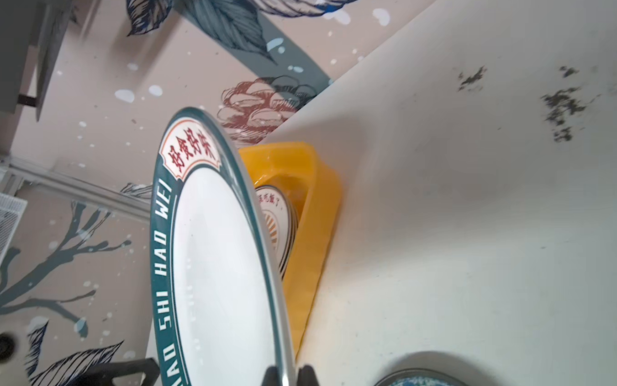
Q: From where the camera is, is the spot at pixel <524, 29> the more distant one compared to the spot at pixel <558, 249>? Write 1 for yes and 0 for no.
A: 1
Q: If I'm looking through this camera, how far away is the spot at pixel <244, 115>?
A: From the viewpoint of this photo, the spot at pixel <244, 115> is 595mm away.
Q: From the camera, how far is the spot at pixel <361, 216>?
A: The camera's distance to the spot at pixel <361, 216> comes out to 381mm.
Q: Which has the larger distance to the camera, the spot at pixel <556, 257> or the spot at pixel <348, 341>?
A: Given the spot at pixel <556, 257> and the spot at pixel <348, 341>, the farther one from the lens is the spot at pixel <348, 341>.
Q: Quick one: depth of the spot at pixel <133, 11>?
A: The spot at pixel <133, 11> lies at roughly 433mm from the camera.
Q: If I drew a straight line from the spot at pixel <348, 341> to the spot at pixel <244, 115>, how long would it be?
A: The straight-line distance between the spot at pixel <348, 341> and the spot at pixel <244, 115> is 427mm.
